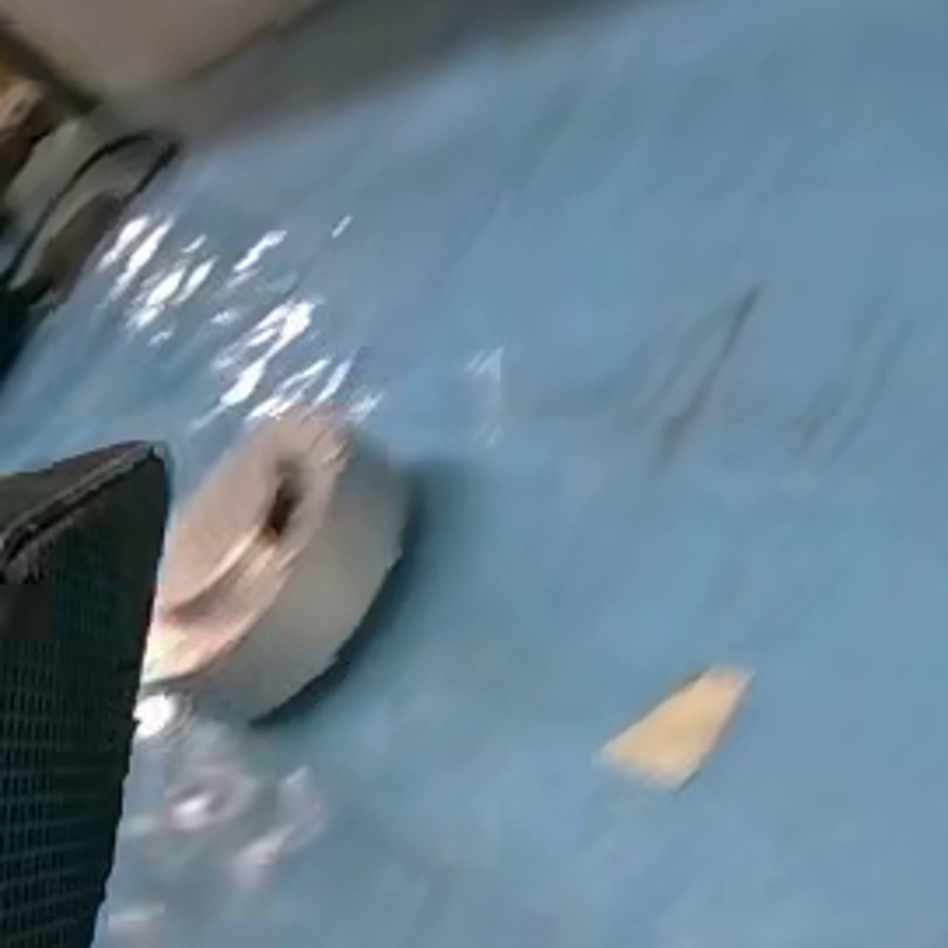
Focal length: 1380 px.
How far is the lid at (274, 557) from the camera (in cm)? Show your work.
Actual span ≈ 9.2 cm
Edge pixels: (200, 707), (342, 422)
Span in pixels = √((342 − 200)² + (707 − 422)²) = 318 px
Distance = focal length × actual span / span in pixels = 1380 × 9.2 / 318 = 39.9 cm
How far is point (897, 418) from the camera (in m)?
0.299
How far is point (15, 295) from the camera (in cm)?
95.7
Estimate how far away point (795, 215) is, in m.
0.379
